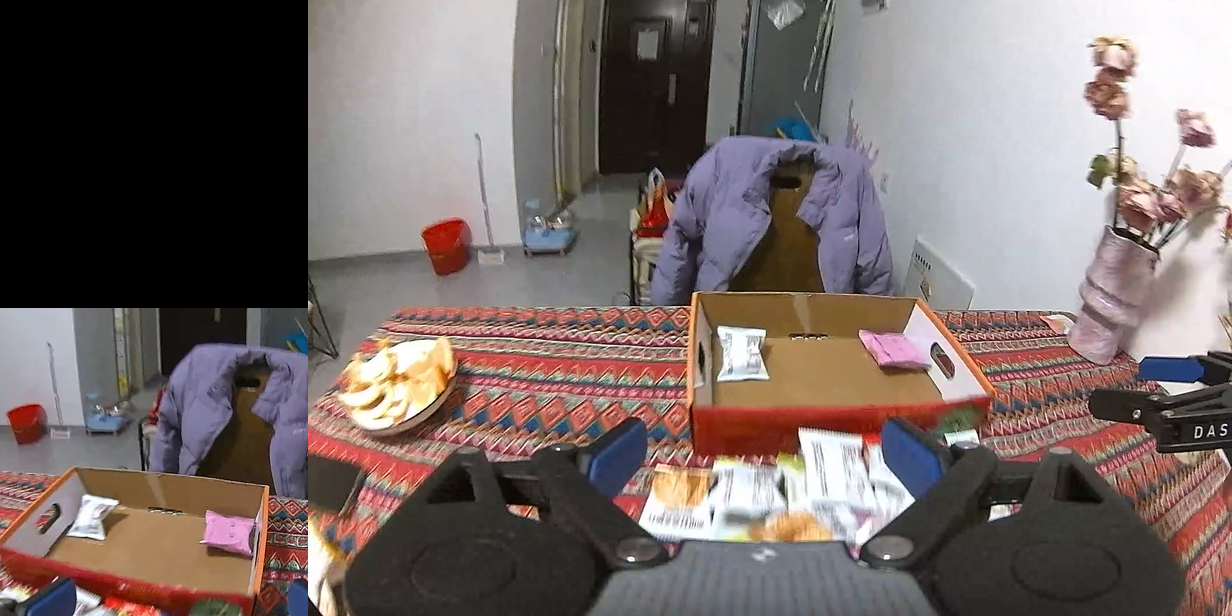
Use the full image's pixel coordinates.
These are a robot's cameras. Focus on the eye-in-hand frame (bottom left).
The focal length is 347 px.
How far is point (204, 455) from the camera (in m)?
1.191
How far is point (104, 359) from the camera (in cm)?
302.2
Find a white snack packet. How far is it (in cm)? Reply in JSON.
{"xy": [91, 516], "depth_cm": 51.7}
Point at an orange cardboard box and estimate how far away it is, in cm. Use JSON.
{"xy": [131, 585], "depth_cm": 35.2}
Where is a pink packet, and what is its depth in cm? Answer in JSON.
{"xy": [228, 531], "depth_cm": 49.1}
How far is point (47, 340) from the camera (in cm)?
246.5
